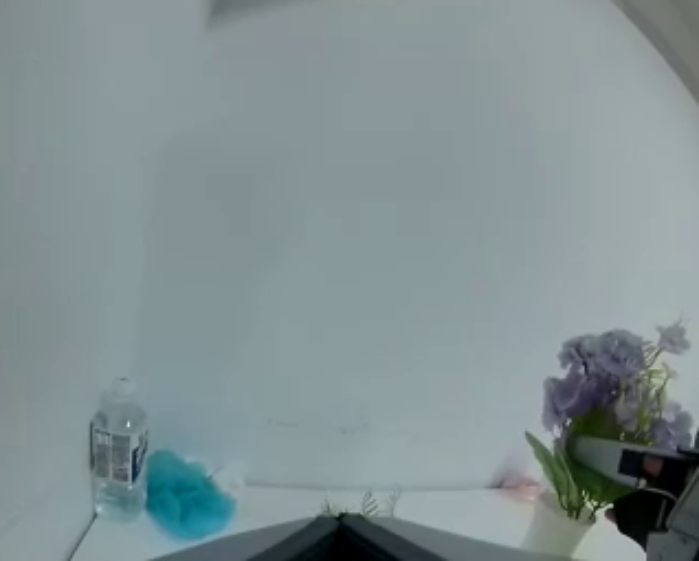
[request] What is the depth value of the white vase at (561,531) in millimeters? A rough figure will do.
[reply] 208 millimeters
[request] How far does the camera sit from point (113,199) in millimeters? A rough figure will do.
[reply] 347 millimeters
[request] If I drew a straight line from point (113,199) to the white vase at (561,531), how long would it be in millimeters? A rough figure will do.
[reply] 578 millimeters
